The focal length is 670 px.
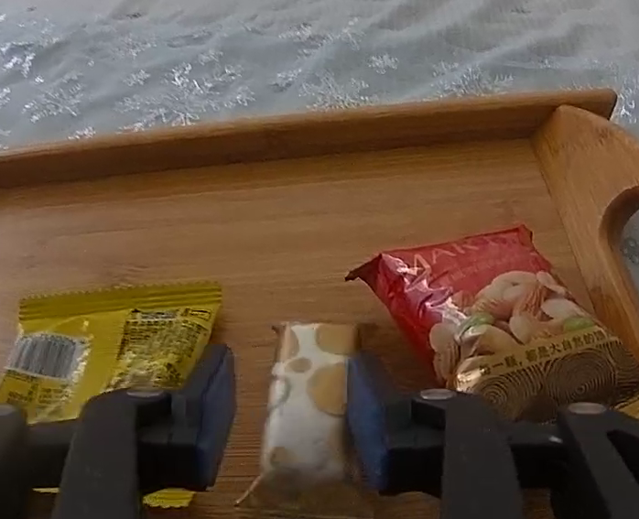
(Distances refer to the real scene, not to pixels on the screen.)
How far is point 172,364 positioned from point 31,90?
311 millimetres

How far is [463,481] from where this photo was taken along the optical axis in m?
0.074

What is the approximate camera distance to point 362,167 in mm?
286

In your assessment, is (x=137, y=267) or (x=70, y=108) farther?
(x=70, y=108)

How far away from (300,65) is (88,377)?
0.797 ft

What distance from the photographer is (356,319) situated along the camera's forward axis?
0.221 metres

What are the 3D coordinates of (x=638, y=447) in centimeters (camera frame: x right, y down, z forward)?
(4.2, 2.5, 8.1)

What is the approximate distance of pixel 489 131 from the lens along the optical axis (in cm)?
28.6

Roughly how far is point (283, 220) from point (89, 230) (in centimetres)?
8.4

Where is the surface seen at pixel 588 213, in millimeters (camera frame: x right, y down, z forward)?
(96, -15, 231)

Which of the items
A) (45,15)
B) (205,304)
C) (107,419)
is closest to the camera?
(107,419)

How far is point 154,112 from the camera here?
0.367 metres

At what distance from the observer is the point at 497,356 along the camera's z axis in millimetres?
158

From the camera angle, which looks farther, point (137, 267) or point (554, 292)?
point (137, 267)

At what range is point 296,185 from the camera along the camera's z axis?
283 millimetres

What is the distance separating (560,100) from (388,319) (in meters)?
0.135

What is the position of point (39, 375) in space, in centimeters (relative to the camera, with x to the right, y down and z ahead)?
(-8.4, 3.7, 19.4)

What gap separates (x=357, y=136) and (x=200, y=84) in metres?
0.135

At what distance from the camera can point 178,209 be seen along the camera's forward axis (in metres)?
0.282

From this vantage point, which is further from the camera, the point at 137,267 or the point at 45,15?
the point at 45,15

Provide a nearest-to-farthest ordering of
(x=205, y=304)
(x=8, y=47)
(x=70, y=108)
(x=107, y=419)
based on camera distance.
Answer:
(x=107, y=419) → (x=205, y=304) → (x=70, y=108) → (x=8, y=47)

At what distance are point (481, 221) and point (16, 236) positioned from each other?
0.647ft

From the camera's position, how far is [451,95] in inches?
13.08
